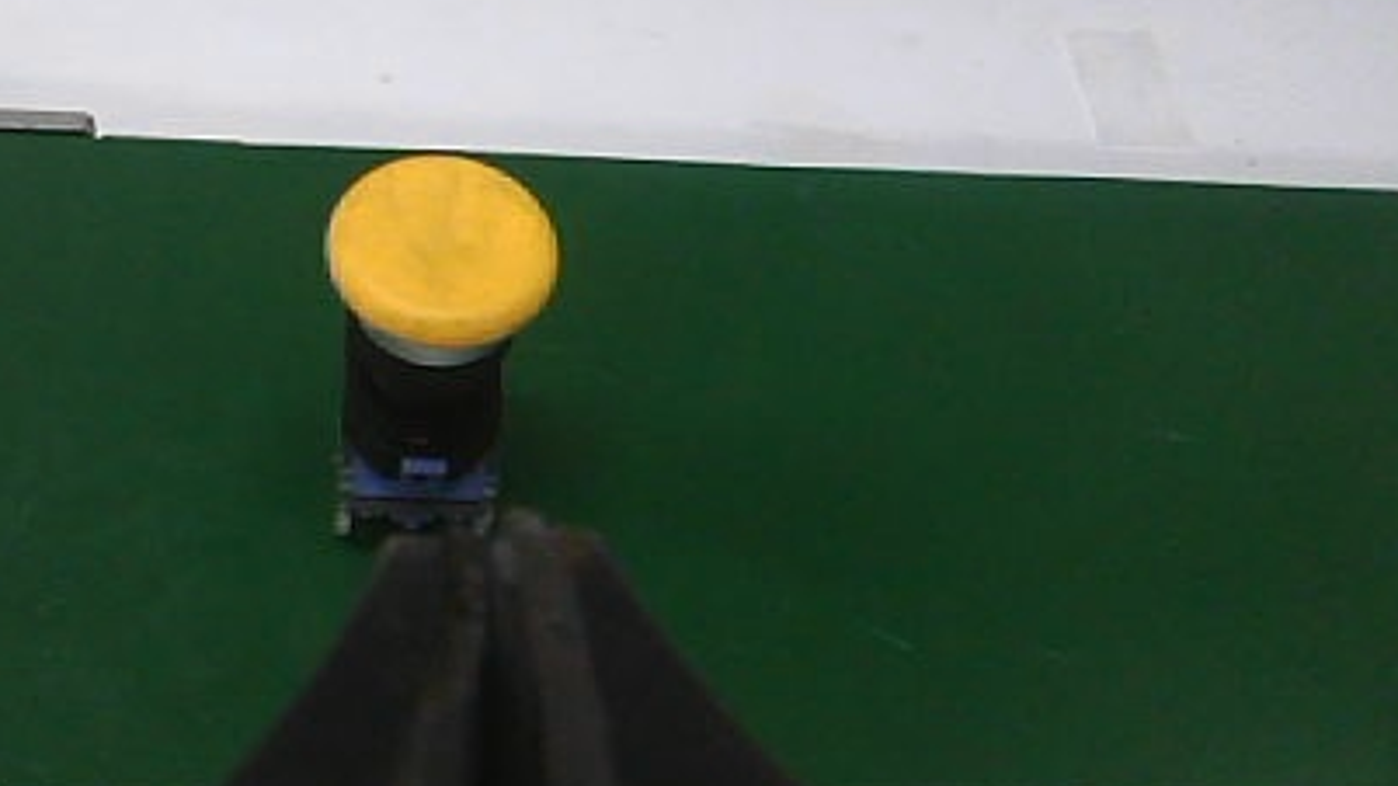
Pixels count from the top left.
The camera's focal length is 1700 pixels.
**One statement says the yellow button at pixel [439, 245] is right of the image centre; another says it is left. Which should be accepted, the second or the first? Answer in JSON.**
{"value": "the second"}

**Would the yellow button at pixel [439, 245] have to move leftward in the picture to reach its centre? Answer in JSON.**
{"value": "no"}

